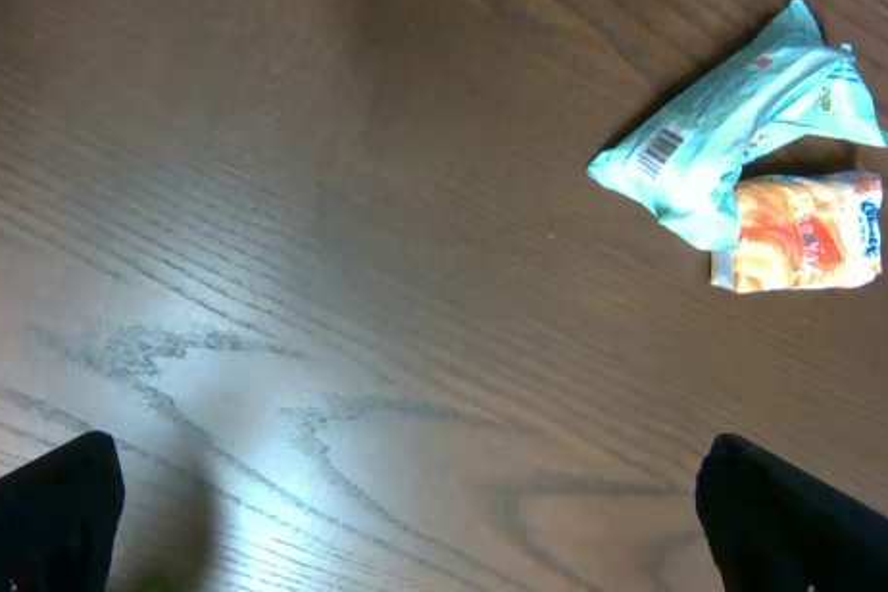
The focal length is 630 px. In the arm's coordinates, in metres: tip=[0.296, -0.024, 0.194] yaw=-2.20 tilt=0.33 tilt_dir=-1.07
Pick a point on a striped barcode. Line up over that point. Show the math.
Striped barcode: at (666, 141)
Spot straight below the gripper: (343, 252)
Error right in the picture ≈ 0.142 m
Error up in the picture ≈ 0.054 m
Picture right, in the arm's axes = (cos(yaw), sin(yaw)) = (cos(-2.20), sin(-2.20)) = (-0.589, -0.808)
Picture up, in the arm's axes = (-sin(yaw), cos(yaw)) = (0.808, -0.589)
Move = error right × picture right + error up × picture up = 0.142 × (-0.589, -0.808) + 0.054 × (0.808, -0.589) = (-0.040, -0.147) m
Target = tip + move = (0.296, -0.024) + (-0.040, -0.147) = (0.256, -0.171) m
Length of the move = √((-0.040)² + (-0.147)²) = 0.152 m
Lined up to begin with (within 0.02 m)? 0.152 ≥ 0.02, so no
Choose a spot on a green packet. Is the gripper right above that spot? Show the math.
Green packet: at (785, 93)
Spot straight below the gripper: (343, 252)
Error right in the picture ≈ 0.183 m
Error up in the picture ≈ 0.074 m
Picture right, in the arm's axes = (cos(yaw), sin(yaw)) = (cos(-2.20), sin(-2.20)) = (-0.589, -0.808)
Picture up, in the arm's axes = (-sin(yaw), cos(yaw)) = (0.808, -0.589)
Move = error right × picture right + error up × picture up = 0.183 × (-0.589, -0.808) + 0.074 × (0.808, -0.589) = (-0.048, -0.191) m
Target = tip + move = (0.296, -0.024) + (-0.048, -0.191) = (0.248, -0.215) m
Length of the move = √((-0.048)² + (-0.191)²) = 0.197 m
Lined up (within 0.02 m)? 0.197 ≥ 0.02, so no
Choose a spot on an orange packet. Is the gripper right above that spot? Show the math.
Orange packet: at (812, 227)
Spot straight below the gripper: (343, 252)
Error right in the picture ≈ 0.217 m
Error up in the picture ≈ 0.014 m
Picture right, in the arm's axes = (cos(yaw), sin(yaw)) = (cos(-2.20), sin(-2.20)) = (-0.589, -0.808)
Picture up, in the arm's axes = (-sin(yaw), cos(yaw)) = (0.808, -0.589)
Move = error right × picture right + error up × picture up = 0.217 × (-0.589, -0.808) + 0.014 × (0.808, -0.589) = (-0.117, -0.184) m
Target = tip + move = (0.296, -0.024) + (-0.117, -0.184) = (0.179, -0.208) m
Length of the move = √((-0.117)² + (-0.184)²) = 0.218 m
Lined up (within 0.02 m)? 0.218 ≥ 0.02, so no
